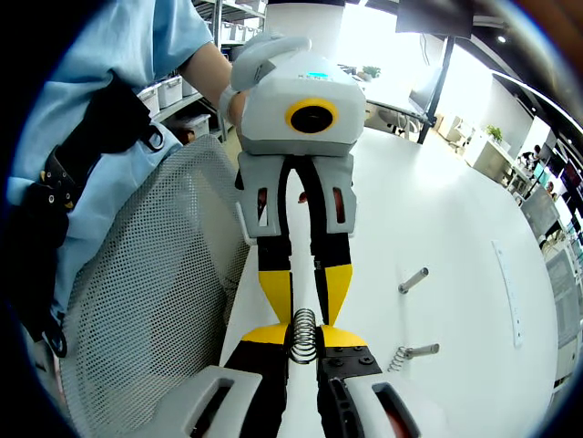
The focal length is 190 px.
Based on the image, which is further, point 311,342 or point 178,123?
point 178,123

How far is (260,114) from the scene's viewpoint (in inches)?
3.41

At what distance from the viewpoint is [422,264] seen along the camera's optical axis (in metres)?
0.275

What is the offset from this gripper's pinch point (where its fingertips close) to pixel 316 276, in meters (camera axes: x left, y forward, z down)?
(-0.007, 0.006, -0.032)

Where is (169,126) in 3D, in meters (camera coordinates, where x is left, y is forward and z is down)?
(1.228, 1.305, -1.001)

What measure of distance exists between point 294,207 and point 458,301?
0.336 m

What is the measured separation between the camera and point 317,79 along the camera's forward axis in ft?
0.227

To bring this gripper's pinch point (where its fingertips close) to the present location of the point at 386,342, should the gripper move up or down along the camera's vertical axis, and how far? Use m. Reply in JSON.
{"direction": "down", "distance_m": 0.079}

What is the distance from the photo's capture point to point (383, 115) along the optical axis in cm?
210.6

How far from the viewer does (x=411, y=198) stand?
37.3cm

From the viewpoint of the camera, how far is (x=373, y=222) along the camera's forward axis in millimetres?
320

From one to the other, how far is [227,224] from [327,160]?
0.690 feet

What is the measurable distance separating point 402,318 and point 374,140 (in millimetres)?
529

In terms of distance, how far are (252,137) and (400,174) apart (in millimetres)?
437

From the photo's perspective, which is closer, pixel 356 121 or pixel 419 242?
pixel 356 121

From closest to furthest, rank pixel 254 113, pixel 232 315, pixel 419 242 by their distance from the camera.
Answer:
1. pixel 254 113
2. pixel 232 315
3. pixel 419 242

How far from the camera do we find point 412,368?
17.7 cm

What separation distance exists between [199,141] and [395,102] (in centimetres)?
84.4

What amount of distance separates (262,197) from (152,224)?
0.145m

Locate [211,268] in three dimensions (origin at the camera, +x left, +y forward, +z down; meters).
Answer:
(0.128, 0.256, 0.052)

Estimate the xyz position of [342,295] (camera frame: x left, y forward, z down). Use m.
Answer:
(-0.029, 0.127, 0.043)

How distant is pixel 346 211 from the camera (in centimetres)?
13.0

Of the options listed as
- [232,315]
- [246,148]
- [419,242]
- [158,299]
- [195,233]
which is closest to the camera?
[246,148]

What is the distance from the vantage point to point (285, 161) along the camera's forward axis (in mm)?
129

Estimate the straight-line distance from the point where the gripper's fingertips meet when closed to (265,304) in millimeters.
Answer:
113

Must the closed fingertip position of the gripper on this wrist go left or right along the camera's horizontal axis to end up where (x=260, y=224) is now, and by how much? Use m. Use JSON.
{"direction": "left", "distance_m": 0.030}

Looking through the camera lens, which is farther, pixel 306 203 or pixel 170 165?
pixel 306 203
